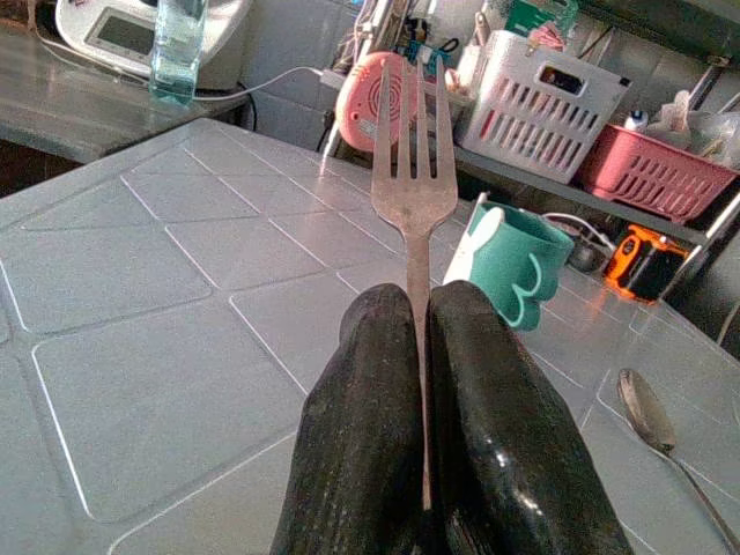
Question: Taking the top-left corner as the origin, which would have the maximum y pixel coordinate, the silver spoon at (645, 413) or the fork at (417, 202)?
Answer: The silver spoon

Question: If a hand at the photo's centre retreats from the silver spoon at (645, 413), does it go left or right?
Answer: Left

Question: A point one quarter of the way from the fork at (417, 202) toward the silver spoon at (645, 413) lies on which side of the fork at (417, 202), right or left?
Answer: Right

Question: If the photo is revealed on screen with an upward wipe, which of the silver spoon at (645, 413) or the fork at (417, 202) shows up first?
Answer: The silver spoon

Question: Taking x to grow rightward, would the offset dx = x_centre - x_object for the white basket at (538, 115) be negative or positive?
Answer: Negative

